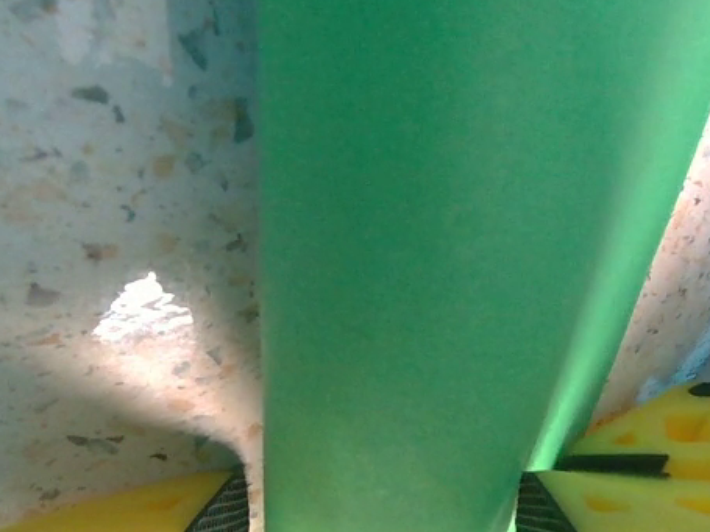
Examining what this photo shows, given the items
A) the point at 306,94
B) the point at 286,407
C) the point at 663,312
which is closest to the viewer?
the point at 306,94

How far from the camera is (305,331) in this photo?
0.245ft

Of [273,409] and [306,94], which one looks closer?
[306,94]

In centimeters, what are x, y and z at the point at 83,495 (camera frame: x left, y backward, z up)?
(3.5, -7.9, -3.0)

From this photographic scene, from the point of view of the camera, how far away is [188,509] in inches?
2.92

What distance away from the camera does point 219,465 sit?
0.088m

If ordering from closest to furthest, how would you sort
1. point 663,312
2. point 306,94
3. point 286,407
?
point 306,94
point 286,407
point 663,312

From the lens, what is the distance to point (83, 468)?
3.03 inches

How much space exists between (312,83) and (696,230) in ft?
0.303

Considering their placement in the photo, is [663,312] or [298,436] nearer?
[298,436]

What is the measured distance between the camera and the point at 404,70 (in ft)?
0.189

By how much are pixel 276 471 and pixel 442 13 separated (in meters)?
0.066

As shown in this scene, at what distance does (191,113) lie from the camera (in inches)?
2.40

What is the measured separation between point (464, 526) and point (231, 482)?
0.129 feet

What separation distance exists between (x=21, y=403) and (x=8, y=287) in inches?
0.59

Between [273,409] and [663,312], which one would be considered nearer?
[273,409]

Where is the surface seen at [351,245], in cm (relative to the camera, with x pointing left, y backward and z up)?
(0.0, -6.8, 0.2)

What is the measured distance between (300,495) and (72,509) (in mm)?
31

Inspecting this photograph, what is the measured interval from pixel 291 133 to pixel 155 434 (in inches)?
1.73

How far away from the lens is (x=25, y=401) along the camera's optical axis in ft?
0.225

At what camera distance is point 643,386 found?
0.463 feet

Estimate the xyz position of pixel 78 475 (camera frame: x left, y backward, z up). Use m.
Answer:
(0.035, -0.077, -0.026)

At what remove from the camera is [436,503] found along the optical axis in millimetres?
92
